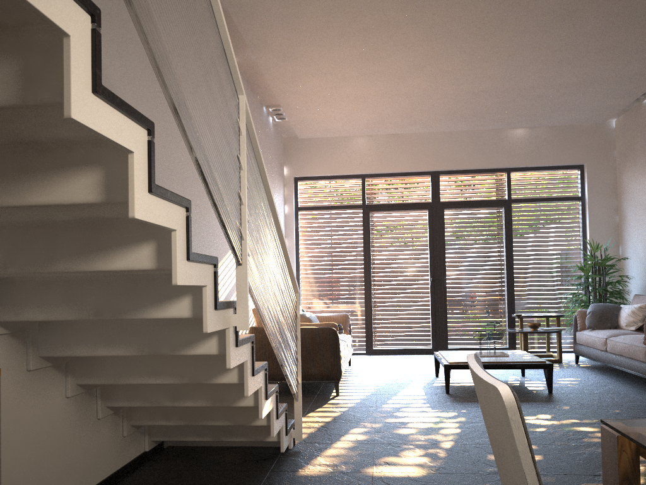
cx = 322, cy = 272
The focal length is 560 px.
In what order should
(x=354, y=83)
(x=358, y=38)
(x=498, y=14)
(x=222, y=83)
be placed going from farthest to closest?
(x=354, y=83), (x=358, y=38), (x=498, y=14), (x=222, y=83)

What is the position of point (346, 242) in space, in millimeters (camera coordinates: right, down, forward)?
(375, -506, 9103)

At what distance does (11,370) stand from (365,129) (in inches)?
267

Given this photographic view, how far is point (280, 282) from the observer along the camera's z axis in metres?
3.18

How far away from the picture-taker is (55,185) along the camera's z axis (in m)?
1.51

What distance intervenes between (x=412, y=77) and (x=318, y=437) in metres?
4.21

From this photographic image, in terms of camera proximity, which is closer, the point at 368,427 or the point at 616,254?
the point at 368,427

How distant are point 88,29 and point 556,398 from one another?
5106mm

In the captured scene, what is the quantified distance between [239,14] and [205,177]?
11.5ft

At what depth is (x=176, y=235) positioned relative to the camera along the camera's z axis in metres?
1.73

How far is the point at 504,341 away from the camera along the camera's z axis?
8.80 metres

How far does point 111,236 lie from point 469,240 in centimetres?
772

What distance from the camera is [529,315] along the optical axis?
7967mm

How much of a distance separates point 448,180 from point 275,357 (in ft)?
15.7

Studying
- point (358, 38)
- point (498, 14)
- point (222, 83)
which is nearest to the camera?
point (222, 83)

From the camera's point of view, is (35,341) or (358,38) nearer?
(35,341)

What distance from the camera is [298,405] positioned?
3.77m

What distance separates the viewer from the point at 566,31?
5.22 metres

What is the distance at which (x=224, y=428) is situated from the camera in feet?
11.6

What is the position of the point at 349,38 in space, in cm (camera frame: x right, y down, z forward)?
(25, -221, 528)

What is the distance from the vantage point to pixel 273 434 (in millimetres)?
3160

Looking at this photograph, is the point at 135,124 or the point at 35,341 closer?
the point at 135,124

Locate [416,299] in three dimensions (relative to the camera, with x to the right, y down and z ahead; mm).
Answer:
(1493, 413, 8961)
